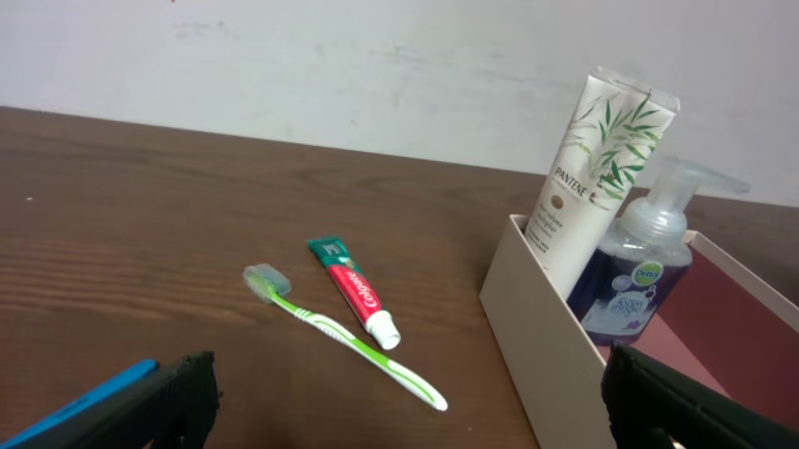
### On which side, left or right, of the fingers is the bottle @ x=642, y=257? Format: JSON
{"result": "right"}

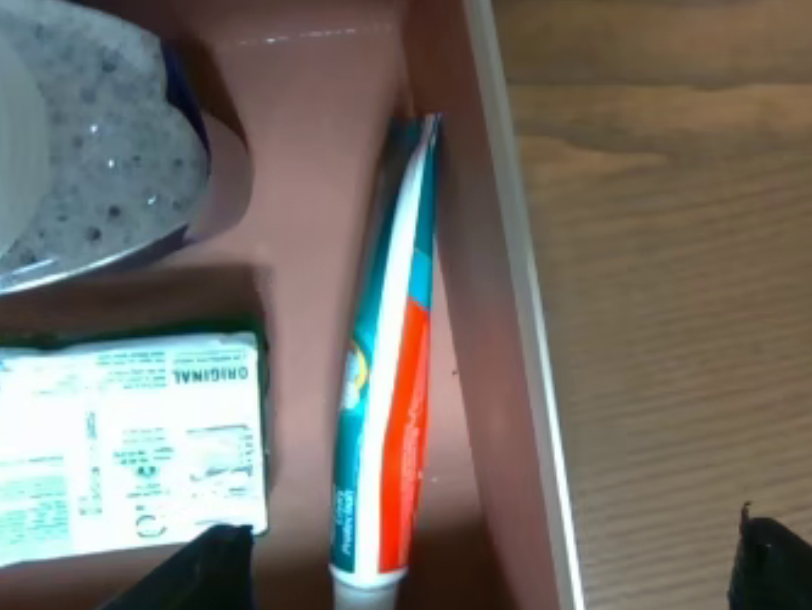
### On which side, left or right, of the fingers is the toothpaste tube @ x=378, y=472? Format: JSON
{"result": "left"}

